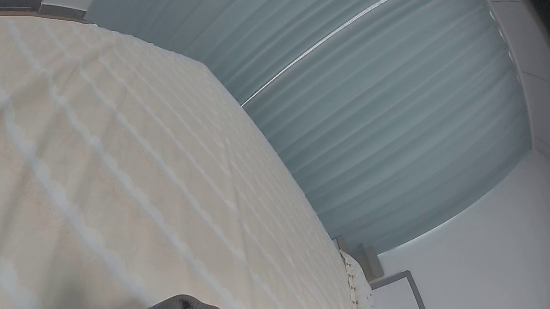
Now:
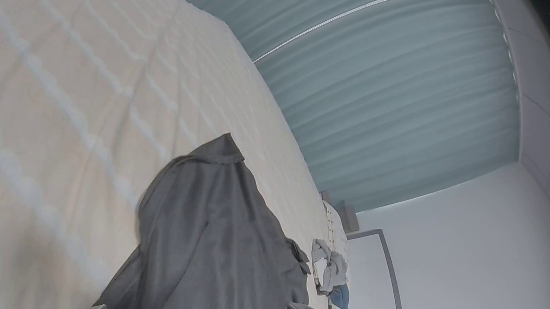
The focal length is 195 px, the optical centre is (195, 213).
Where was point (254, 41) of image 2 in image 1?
[242, 80]
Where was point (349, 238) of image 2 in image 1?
[374, 287]
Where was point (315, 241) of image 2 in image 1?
out of view
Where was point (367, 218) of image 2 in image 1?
[391, 260]
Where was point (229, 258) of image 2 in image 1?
out of view
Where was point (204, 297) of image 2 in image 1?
out of view
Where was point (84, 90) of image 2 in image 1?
out of view
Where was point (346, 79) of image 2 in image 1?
[348, 107]
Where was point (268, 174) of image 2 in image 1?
[251, 280]
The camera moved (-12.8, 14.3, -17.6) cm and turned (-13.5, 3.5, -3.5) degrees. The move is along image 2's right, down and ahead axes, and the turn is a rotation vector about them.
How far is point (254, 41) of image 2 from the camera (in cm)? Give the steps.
Match in image 1: (242, 80)
Lens distortion: too large to triangulate
Depth ≈ 105.1 cm
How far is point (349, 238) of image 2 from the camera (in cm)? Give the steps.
Match in image 1: (374, 287)
Lens distortion: too large to triangulate
Depth ≈ 148.6 cm
